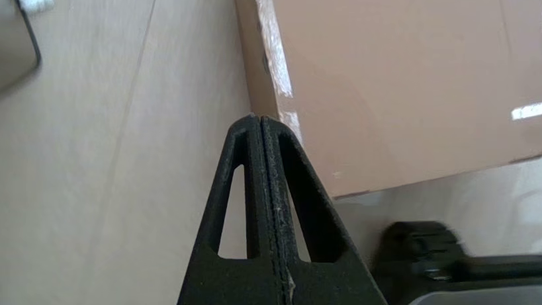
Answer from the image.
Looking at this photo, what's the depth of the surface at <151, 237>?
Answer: 0.648 meters
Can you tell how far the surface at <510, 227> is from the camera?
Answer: 0.735 meters
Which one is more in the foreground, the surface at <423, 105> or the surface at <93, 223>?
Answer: the surface at <423, 105>
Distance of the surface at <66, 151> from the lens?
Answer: 0.633 meters
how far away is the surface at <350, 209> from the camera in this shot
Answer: 0.682 meters
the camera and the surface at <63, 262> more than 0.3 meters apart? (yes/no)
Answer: yes
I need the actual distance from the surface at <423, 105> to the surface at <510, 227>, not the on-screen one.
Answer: 0.329 meters
